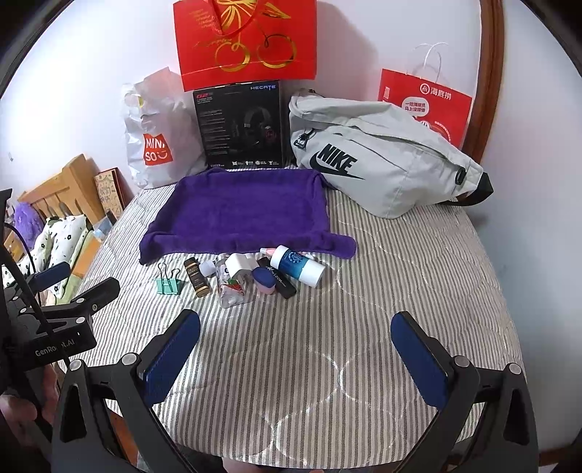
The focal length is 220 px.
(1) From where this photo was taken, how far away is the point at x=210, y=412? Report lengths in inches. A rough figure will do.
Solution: About 8 in from the camera.
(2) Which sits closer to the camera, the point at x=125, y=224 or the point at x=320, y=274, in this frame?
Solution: The point at x=320, y=274 is closer to the camera.
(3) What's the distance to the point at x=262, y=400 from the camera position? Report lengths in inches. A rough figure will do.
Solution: Estimated at 9 in.
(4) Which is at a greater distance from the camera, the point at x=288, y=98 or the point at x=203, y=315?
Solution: Farther: the point at x=288, y=98
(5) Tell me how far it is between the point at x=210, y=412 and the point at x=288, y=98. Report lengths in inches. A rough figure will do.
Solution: It comes to 24 in.
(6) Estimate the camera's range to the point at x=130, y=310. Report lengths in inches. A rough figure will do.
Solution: It's about 12 in away.
